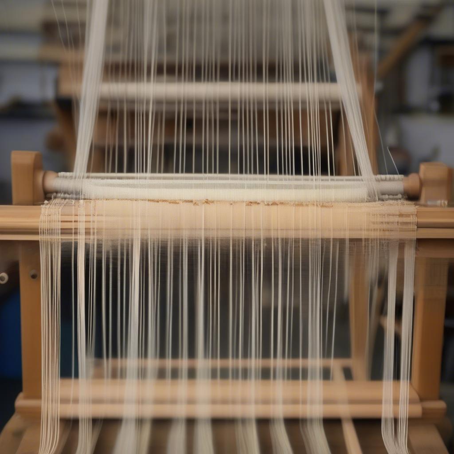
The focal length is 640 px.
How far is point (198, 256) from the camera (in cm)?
139.1
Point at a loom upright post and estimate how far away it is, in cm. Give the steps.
Position in the image: (29, 271)
Endpoints: (25, 151), (33, 398)
Size in the image = √((33 − 25)² + (398 − 151)²) = 247 px
Actual size ≈ 55.0 cm
Distance from the camera = focal length × actual size / size in the image = 640 × 55.0 / 247 = 142.5 cm
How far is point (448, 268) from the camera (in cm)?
140.4
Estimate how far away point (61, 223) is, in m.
1.344
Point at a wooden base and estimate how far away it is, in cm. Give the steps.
Position in the image: (228, 401)
Endpoints: (16, 401), (445, 408)
Size in the image = √((445 − 16)² + (408 − 401)²) = 429 px
Actual size ≈ 98.8 cm
Distance from the camera = focal length × actual size / size in the image = 640 × 98.8 / 429 = 147.4 cm
